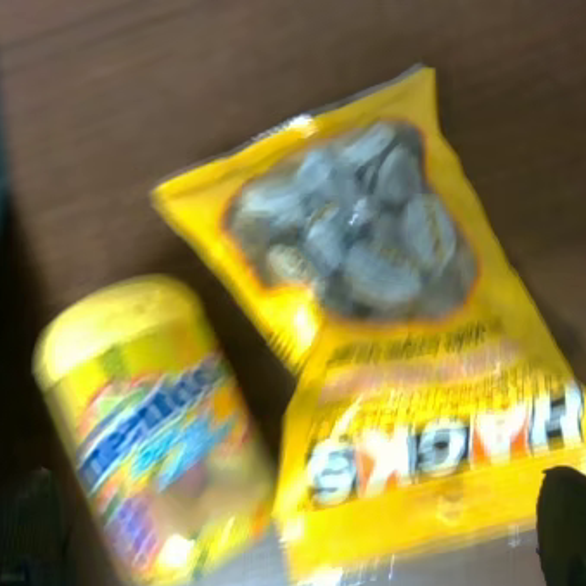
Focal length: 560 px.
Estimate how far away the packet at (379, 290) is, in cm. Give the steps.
Physical size ≈ 15.4 cm
Opposite edges: (315, 112), (471, 541)
Size in the image = √((471 - 315)² + (541 - 112)²) = 456 px
Distance from the camera = focal length × physical size / size in the image = 560 × 15.4 / 456 = 18.9 cm
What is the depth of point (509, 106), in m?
0.211
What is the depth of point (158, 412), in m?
0.173
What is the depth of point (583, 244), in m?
0.201
